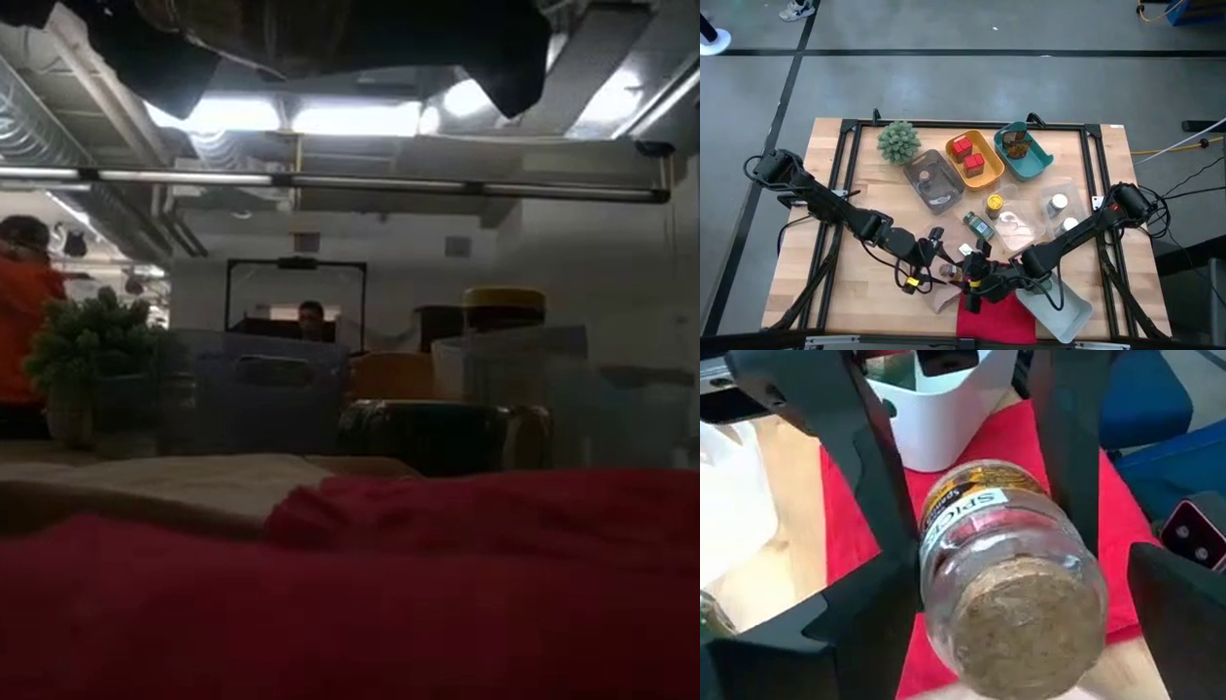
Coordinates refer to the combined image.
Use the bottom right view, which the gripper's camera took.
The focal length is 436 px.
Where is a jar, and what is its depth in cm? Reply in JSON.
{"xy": [1004, 575], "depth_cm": 8.4}
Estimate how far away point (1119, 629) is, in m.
0.254
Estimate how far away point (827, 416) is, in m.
0.115
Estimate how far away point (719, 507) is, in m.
0.327
